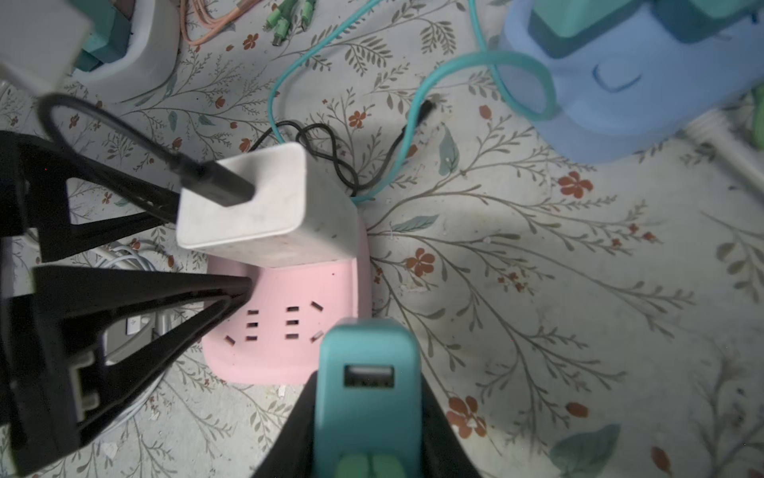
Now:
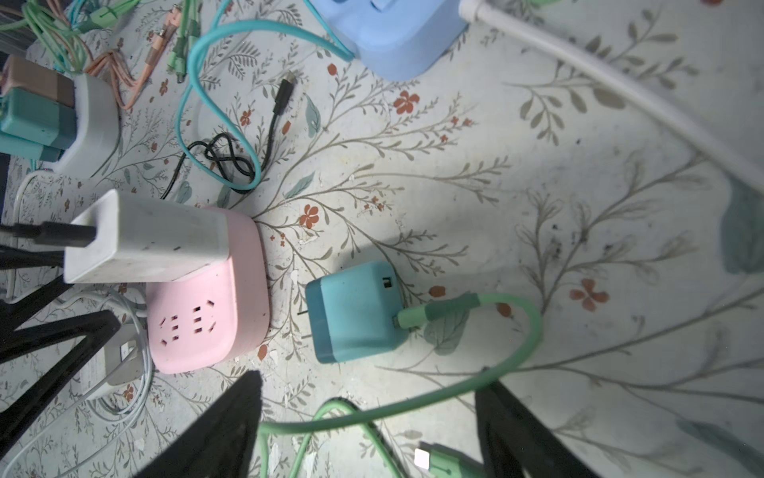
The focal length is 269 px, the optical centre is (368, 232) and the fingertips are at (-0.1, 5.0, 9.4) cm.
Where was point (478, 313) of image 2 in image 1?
[627, 455]
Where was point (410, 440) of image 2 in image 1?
out of view
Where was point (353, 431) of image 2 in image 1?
out of view
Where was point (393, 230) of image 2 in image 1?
[531, 319]
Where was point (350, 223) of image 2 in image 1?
[475, 290]
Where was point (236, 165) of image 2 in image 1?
[336, 169]
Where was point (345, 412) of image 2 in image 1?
out of view
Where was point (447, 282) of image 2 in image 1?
[592, 404]
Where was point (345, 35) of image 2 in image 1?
[555, 97]
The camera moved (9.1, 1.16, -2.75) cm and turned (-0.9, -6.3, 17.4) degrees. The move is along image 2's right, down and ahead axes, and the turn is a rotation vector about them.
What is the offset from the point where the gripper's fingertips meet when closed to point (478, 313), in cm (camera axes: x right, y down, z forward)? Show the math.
Same point in image 1: (627, 455)
Lens distortion: small
Corrected for the turn = (627, 455) rotated by (0.9, 6.3, -17.4) degrees = (752, 375)
Parallax in x = 752 - 478 = 274 px
Pixels from centre = 752 - 368 = 384 px
Depth = (focal length · move right - pixels from centre · move ahead) / parallax = (269 · 9.1 - 384 · (-2.75)) / 274 = (2447.9 - (-1056)) / 274 = 3503.9 / 274 = 12.8 cm
Right of the camera ≈ 5.3 cm
Down from the camera ≈ 3.6 cm
From the fingertips = (right, down, depth) - fingertips = (5.3, 3.6, 12.8) - (-0.1, 5.0, 9.4) = (5.4, -1.4, 3.4) cm
Between the fingers? no
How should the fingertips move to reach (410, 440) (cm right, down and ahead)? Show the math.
Same point in image 1: out of view, so can't triangulate
Depth by eye ≈ 13.7 cm
Right of the camera ≈ 2.2 cm
Down from the camera ≈ 10.0 cm
From the fingertips = (right, down, depth) - fingertips = (2.2, 10.0, 13.7) - (-0.1, 5.0, 9.4) = (2.3, 5.0, 4.3) cm
Between the fingers? no
